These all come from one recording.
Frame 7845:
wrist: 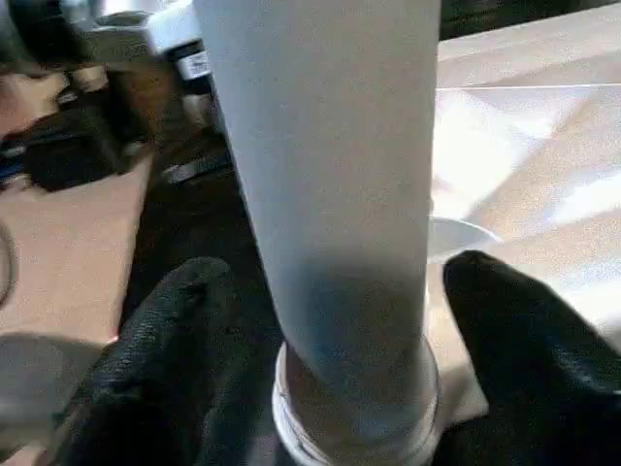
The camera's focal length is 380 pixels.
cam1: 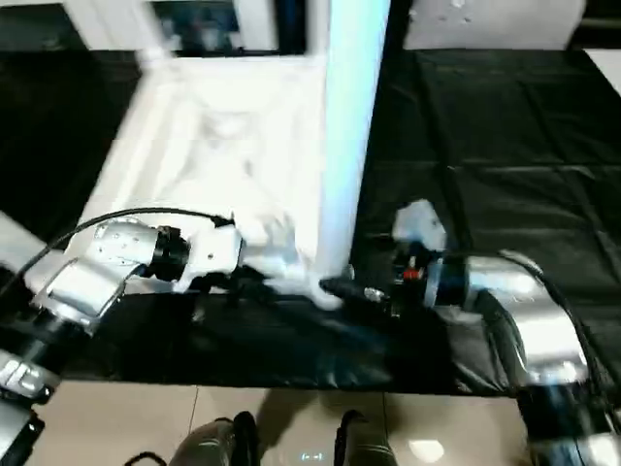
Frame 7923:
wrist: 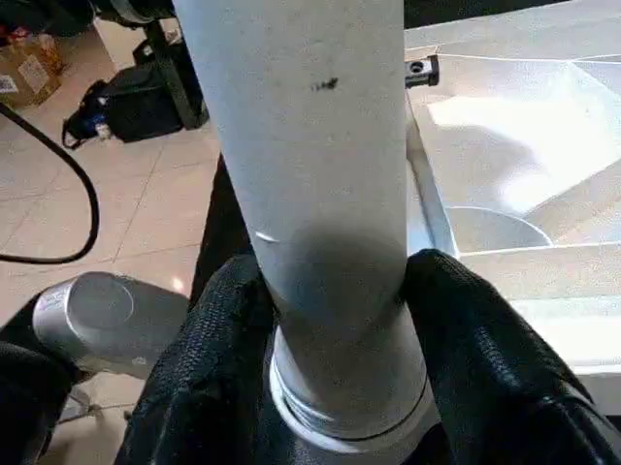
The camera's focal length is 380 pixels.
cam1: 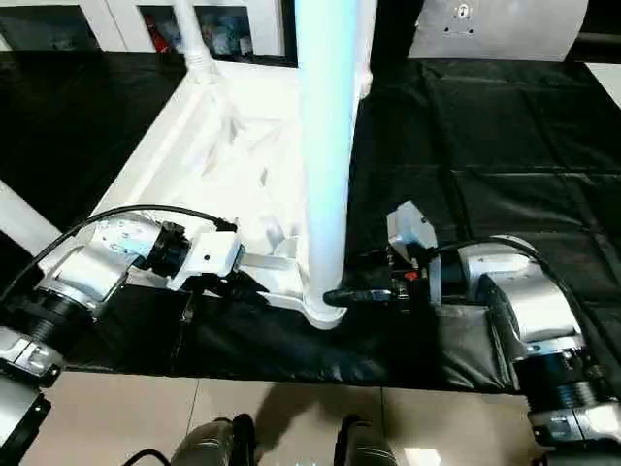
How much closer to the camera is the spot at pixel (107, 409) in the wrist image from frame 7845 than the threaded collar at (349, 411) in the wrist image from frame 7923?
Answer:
59 mm.
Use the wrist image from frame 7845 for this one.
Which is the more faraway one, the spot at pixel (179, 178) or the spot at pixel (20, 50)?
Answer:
The spot at pixel (179, 178).
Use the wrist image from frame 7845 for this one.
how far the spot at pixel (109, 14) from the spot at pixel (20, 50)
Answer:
77 mm.
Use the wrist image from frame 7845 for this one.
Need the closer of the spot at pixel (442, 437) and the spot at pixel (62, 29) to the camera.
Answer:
The spot at pixel (442, 437).
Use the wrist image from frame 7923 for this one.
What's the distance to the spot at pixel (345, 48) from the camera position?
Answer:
66 mm.
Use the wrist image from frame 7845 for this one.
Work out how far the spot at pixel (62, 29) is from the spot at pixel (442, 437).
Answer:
324 mm.
